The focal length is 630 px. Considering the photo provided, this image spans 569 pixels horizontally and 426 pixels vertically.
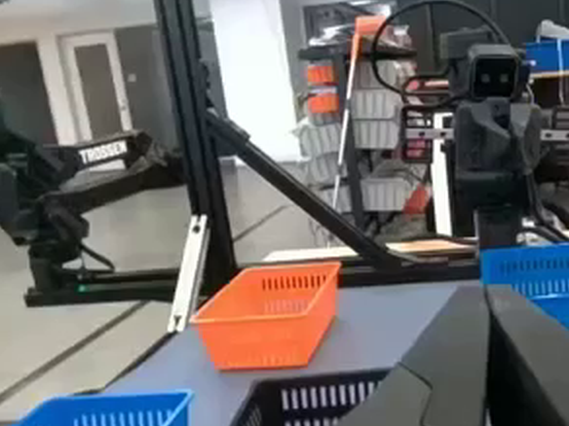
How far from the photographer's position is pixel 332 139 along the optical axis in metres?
2.624

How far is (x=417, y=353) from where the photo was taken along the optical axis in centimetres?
7.6

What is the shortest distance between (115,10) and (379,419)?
14.715 feet

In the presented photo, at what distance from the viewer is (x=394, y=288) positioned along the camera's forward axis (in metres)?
0.755

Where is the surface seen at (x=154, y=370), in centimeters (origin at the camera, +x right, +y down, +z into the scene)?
(-12.3, 15.7, 67.2)

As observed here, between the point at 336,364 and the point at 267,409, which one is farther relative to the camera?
the point at 336,364

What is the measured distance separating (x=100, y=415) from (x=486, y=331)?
18.11 inches

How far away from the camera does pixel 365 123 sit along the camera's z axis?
96.44 inches

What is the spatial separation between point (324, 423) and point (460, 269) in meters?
0.328

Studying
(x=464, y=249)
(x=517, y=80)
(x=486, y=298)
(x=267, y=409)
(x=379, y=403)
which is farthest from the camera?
(x=464, y=249)

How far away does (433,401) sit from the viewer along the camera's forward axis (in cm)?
6.3

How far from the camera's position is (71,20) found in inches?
168.62

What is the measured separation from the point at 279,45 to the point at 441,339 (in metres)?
4.421

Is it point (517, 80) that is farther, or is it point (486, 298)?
point (517, 80)

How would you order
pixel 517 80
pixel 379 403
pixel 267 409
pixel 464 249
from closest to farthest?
pixel 379 403
pixel 267 409
pixel 517 80
pixel 464 249

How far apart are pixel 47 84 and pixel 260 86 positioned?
4.283 ft

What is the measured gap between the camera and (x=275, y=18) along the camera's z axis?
433.7 cm

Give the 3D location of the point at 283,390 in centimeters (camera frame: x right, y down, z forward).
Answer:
(0.2, 12.8, 46.9)

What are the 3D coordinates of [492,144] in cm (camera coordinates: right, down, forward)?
(18.3, -6.0, 53.4)

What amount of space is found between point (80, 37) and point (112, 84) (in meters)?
0.347

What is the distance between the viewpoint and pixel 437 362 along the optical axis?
7.3 cm

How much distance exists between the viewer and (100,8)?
4.245 metres

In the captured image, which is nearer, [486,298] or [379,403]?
[379,403]
